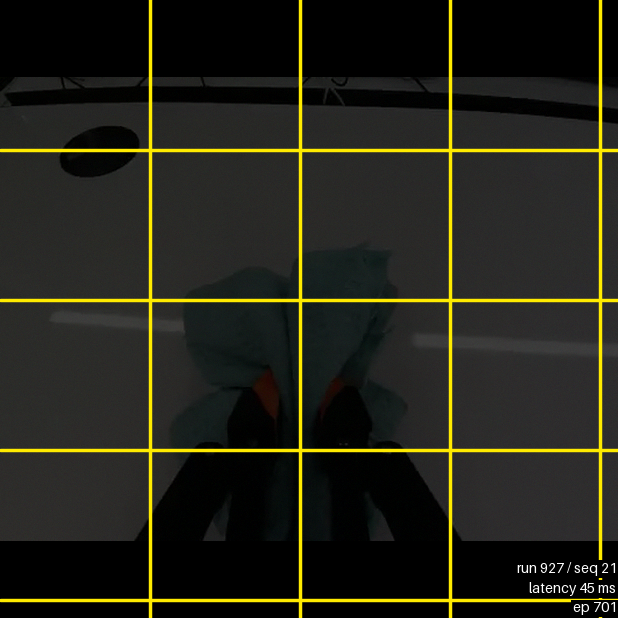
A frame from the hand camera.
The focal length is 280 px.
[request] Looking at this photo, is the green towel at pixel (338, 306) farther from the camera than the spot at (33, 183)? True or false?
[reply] False.
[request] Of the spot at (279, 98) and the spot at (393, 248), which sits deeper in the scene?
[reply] As for the spot at (279, 98) and the spot at (393, 248), the farther away is the spot at (279, 98).
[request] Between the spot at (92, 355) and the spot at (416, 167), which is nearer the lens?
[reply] Of the spot at (92, 355) and the spot at (416, 167), the one nearer the lens is the spot at (92, 355).
